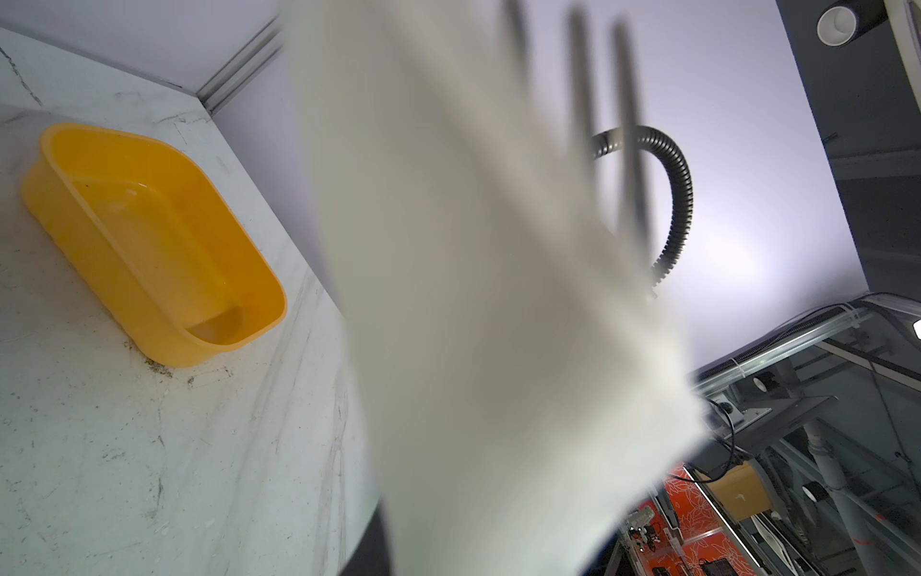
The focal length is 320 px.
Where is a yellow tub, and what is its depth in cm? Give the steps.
Location: (132, 210)
Opposite edges: (88, 284), (213, 186)
Apparent size = √((213 − 88)² + (284 − 186)²) = 159 px
Physical size ≈ 17.4 cm
Distance = focal length × physical size ÷ apparent size = 320 × 17.4 ÷ 159 = 35.0 cm
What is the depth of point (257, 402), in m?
0.403
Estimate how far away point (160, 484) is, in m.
0.283
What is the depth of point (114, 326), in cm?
31.0
